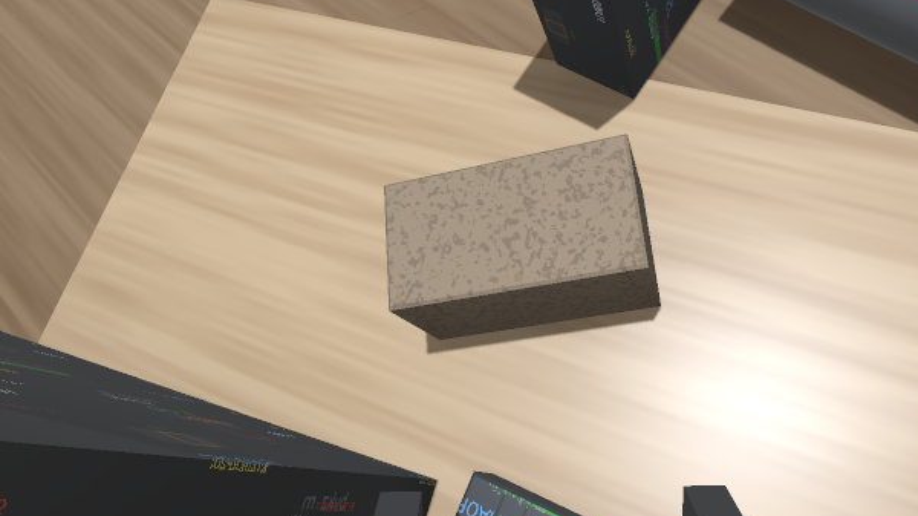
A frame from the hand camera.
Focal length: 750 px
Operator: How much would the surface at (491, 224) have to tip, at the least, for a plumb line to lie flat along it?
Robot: 90°
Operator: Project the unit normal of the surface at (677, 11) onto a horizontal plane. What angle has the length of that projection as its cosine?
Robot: 0°
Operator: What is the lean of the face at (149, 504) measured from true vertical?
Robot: 0°
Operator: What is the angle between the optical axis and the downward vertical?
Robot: 26°
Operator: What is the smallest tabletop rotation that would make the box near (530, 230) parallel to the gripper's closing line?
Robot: 4°
